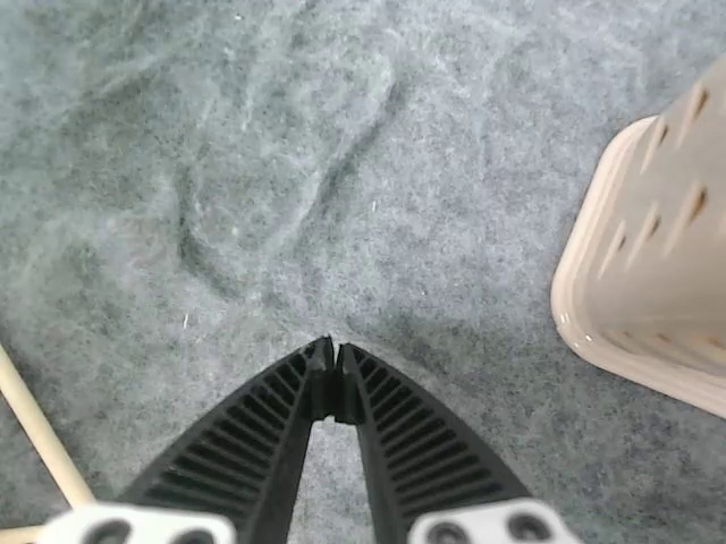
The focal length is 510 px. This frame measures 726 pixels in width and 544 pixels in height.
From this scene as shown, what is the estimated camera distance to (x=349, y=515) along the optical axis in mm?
140

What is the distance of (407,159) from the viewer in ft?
0.493

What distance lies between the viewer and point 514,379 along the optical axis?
14.1cm

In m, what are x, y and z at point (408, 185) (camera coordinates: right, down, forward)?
(0.015, -0.024, 0.149)

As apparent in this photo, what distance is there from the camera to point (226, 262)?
0.151m

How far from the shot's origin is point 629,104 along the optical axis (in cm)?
14.5

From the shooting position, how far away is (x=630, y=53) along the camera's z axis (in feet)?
0.479

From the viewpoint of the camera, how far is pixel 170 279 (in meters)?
0.152

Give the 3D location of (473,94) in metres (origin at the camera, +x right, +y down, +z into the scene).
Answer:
(0.034, -0.050, 0.150)

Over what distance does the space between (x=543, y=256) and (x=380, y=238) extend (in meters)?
0.046

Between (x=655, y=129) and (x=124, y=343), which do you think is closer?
(x=655, y=129)

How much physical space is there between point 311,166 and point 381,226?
1.09 inches

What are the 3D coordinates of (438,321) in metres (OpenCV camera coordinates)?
(0.023, 0.015, 0.144)

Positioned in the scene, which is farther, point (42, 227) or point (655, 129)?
point (42, 227)

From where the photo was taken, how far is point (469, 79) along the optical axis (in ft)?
0.495

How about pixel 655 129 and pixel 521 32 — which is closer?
pixel 655 129

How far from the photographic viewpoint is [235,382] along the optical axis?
147 mm

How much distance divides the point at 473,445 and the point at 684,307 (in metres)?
0.041

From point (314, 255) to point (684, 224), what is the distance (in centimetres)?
9.2

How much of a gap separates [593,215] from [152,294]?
0.126 metres
